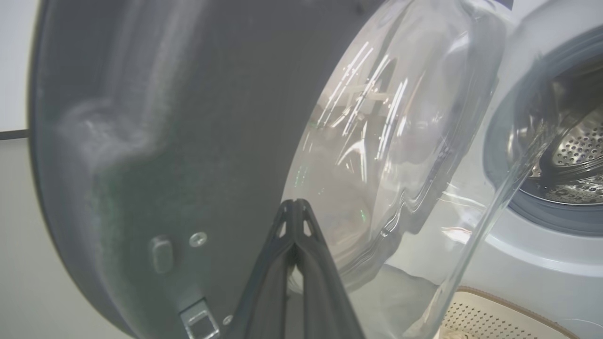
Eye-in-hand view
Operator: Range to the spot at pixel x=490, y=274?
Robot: 0.485 meters
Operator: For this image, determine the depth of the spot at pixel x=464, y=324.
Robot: 0.497 meters
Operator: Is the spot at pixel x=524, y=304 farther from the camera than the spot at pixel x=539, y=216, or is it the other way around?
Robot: the spot at pixel x=524, y=304
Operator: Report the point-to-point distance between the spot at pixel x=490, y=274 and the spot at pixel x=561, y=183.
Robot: 0.235 meters
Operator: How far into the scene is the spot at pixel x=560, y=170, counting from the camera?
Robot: 0.352 meters
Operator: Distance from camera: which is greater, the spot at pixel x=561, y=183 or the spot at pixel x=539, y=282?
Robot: the spot at pixel x=539, y=282
